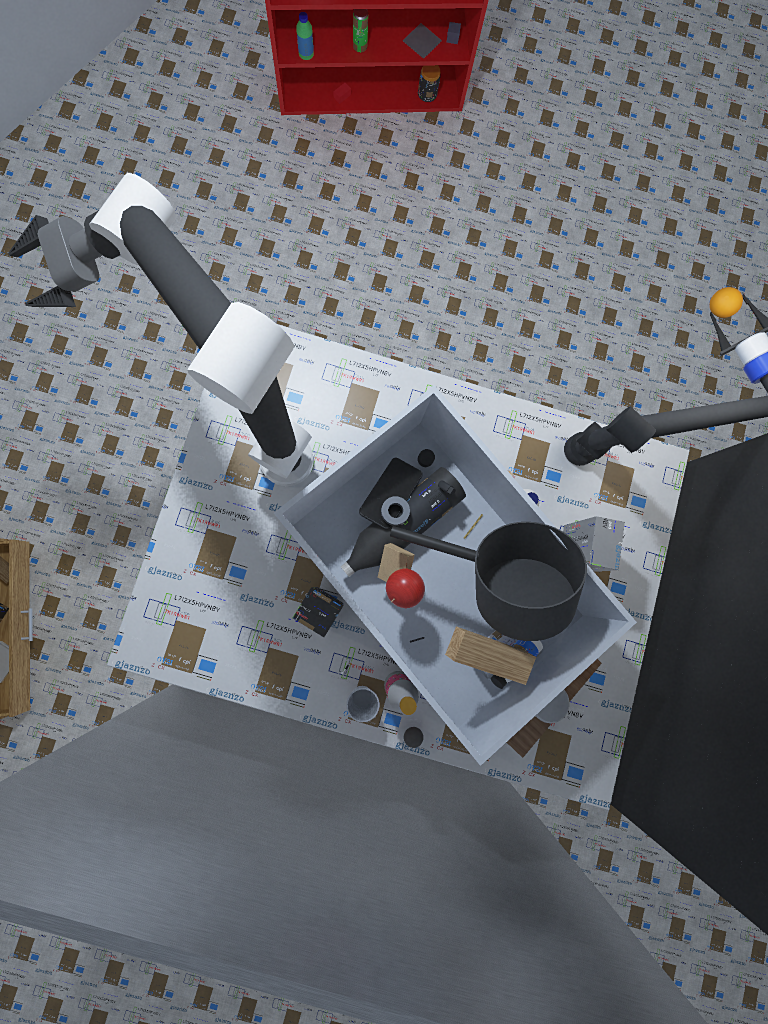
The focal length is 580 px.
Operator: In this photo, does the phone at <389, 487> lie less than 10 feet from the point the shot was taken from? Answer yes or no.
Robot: Yes
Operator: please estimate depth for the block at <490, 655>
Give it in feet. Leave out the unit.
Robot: 3.6
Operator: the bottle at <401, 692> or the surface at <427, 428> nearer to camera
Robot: bottle at <401, 692>
